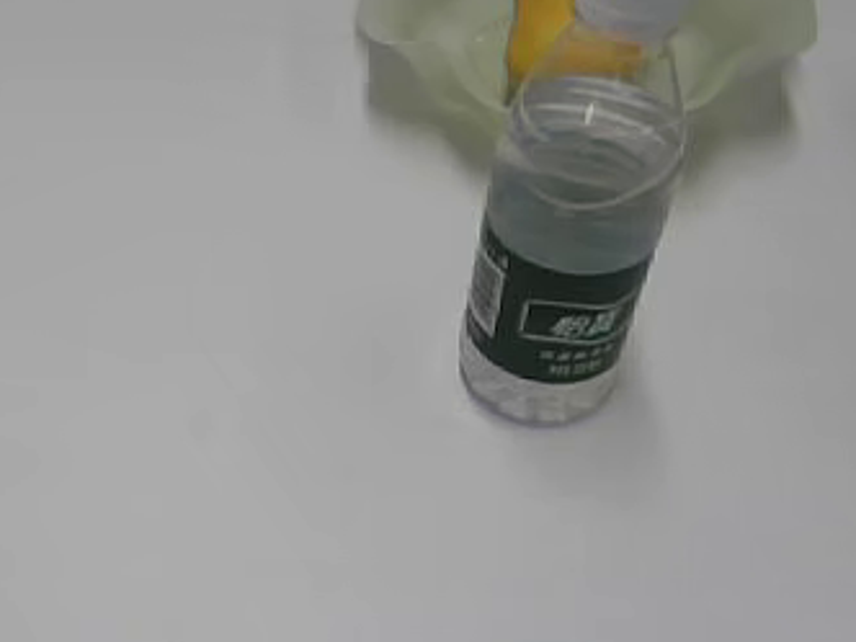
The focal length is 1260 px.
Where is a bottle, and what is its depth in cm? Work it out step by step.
Position in the image: (589, 158)
Edges: (499, 151), (668, 196)
Size in the image = √((668 − 499)² + (196 − 151)²) = 175 px
True size ≈ 5.3 cm
Depth = focal length × true size / size in the image = 1260 × 5.3 / 175 = 38.2 cm
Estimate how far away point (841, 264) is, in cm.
52.0
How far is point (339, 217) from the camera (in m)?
0.530
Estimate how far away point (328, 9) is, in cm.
63.7
